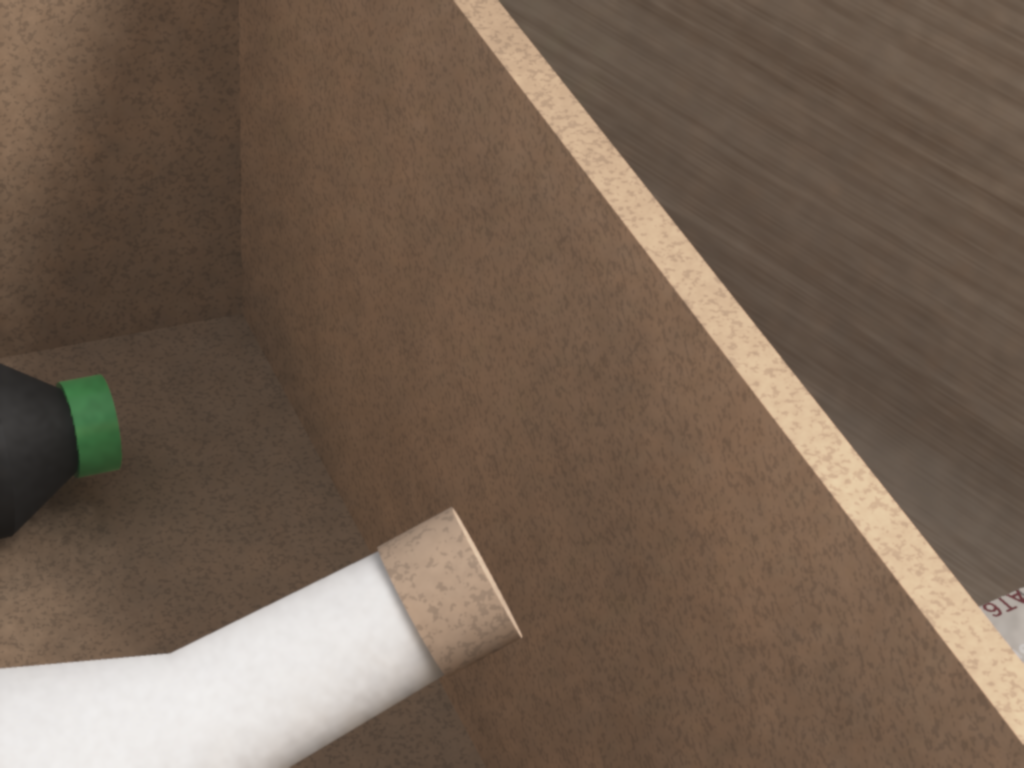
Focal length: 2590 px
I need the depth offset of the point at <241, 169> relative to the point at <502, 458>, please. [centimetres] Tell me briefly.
19.5cm more distance.
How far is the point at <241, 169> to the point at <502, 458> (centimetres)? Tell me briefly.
23.2cm or so.
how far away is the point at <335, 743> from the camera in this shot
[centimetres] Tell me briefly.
About 73.3cm.
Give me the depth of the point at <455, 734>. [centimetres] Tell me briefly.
That's 73.8cm.
